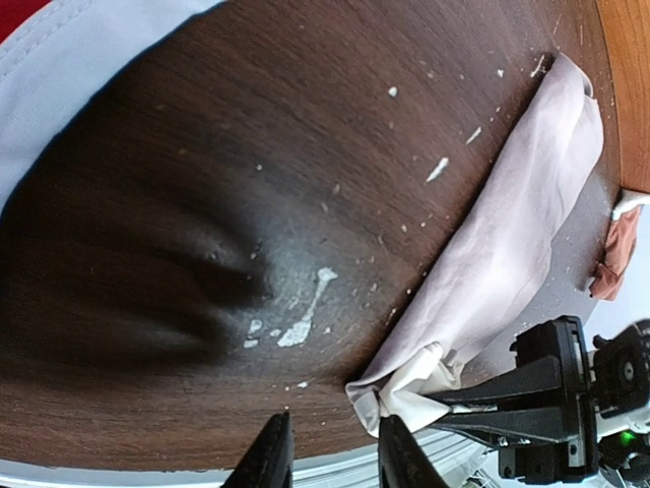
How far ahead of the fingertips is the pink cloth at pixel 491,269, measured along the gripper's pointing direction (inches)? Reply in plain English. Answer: It's 2.5 inches.
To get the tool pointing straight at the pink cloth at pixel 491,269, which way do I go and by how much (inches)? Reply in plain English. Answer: Needs 2.6 inches right and 0.8 inches up to point at the pink cloth at pixel 491,269.
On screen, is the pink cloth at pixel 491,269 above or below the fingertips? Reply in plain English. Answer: In the frame, the pink cloth at pixel 491,269 is above the fingertips.
